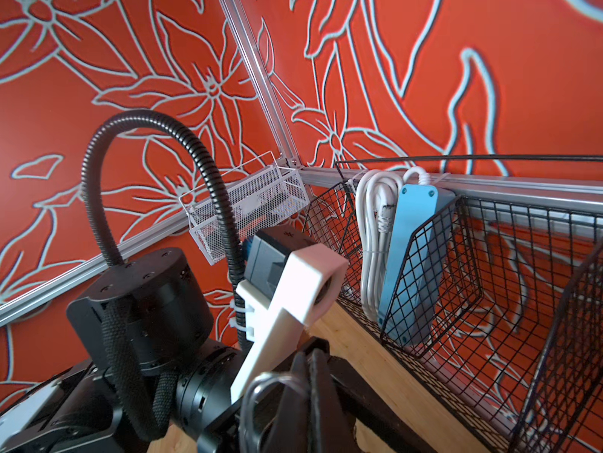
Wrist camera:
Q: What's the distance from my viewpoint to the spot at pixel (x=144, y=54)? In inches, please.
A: 21.2 inches
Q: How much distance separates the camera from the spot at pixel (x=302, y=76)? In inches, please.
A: 18.7 inches
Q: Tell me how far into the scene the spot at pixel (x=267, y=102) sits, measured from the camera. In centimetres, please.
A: 63.5 centimetres
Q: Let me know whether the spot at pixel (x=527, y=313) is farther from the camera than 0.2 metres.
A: yes
